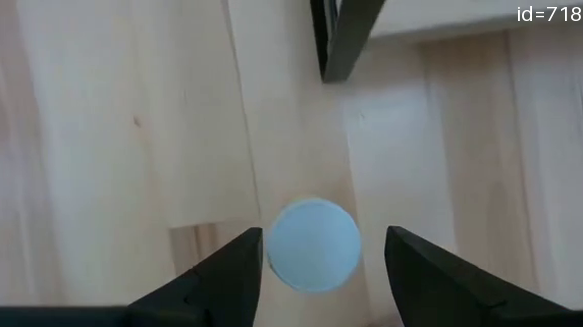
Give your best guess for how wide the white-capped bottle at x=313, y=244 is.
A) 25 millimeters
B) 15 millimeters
A
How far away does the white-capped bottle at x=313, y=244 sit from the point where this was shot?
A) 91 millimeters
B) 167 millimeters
A
